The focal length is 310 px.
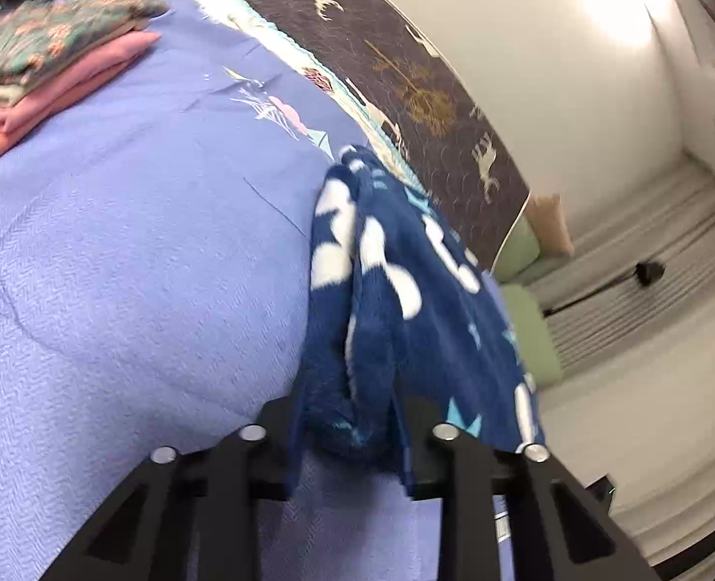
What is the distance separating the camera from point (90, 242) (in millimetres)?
72

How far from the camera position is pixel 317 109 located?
20.41 inches

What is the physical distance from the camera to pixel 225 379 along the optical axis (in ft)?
0.299

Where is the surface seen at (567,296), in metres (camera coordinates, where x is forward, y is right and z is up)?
(1.345, 1.117, -0.025)

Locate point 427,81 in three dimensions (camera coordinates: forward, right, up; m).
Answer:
(0.917, 0.263, 0.776)

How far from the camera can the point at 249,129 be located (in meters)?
0.187

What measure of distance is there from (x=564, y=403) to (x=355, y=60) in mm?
1585

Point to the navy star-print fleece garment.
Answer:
[403, 293]

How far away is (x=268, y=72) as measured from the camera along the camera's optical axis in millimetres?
427

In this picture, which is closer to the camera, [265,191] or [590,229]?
[265,191]

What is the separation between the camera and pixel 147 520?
1.50 inches

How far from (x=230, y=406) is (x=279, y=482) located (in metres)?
0.037

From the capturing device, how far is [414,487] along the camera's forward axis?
0.061 metres

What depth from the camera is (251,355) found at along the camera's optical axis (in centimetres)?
10.3

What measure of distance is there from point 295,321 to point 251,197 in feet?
0.232

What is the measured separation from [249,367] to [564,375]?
1495 mm

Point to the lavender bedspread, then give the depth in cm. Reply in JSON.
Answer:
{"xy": [121, 253], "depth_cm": 8.0}

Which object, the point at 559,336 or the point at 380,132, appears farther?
the point at 559,336

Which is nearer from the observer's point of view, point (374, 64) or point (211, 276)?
point (211, 276)
